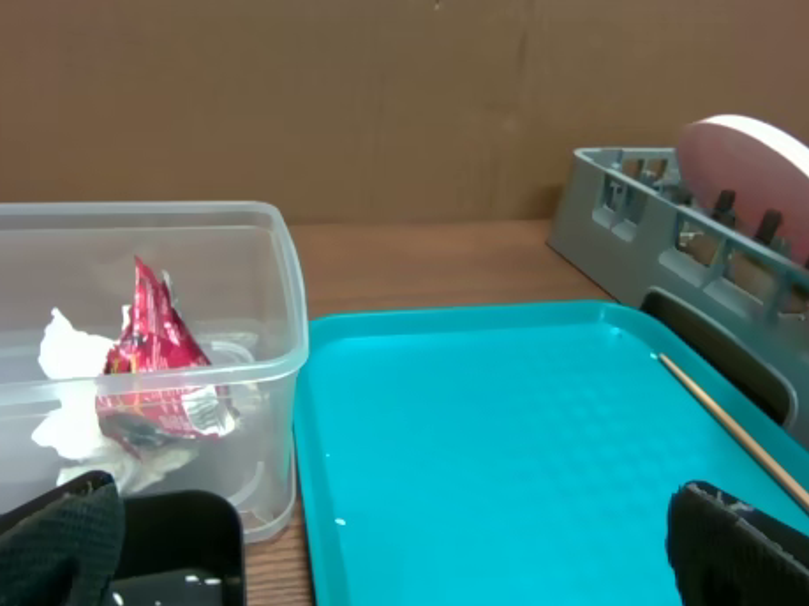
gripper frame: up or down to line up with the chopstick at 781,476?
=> down
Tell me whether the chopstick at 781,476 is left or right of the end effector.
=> right
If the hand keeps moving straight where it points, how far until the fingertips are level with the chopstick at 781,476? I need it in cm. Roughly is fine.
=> 19cm
